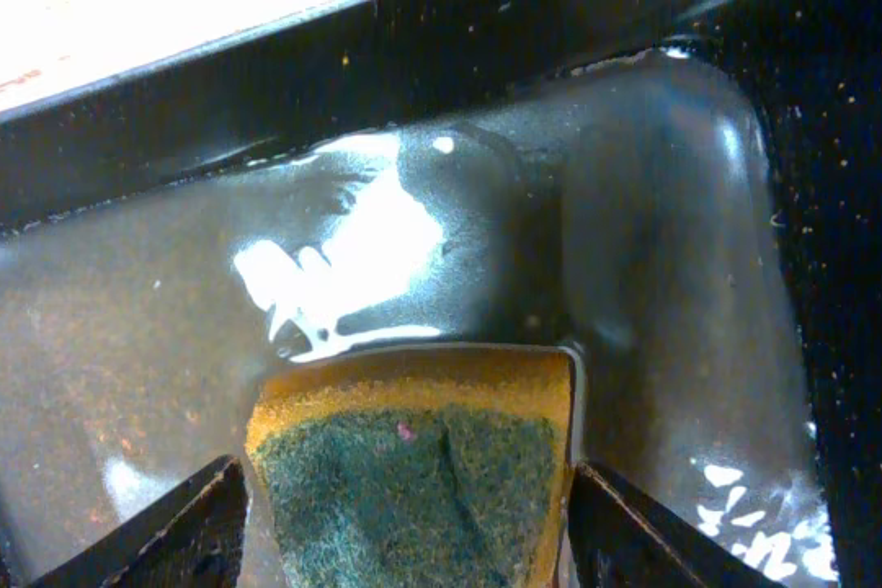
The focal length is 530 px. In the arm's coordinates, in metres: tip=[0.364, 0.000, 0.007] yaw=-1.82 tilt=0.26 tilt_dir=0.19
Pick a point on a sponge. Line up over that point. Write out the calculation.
Sponge: pixel (407, 440)
Going straight down, the gripper lands at: (404, 486)
Error right in the picture ≈ 0.001 m
Error up in the picture ≈ 0.014 m
Picture right, in the arm's axes = (cos(yaw), sin(yaw)) = (cos(-1.82), sin(-1.82)) = (-0.247, -0.969)
Picture up, in the arm's axes = (-sin(yaw), cos(yaw)) = (0.969, -0.247)
Move = error right × picture right + error up × picture up = 0.001 × (-0.247, -0.969) + 0.014 × (0.969, -0.247) = (0.013, -0.004) m
Goal = tip + move = (0.364, 0.000) + (0.013, -0.004) = (0.377, -0.004) m
Distance to move = √(0.013² + (-0.004)²) = 0.014 m
Lined up already (within 0.02 m)? 0.014 < 0.02, so yes
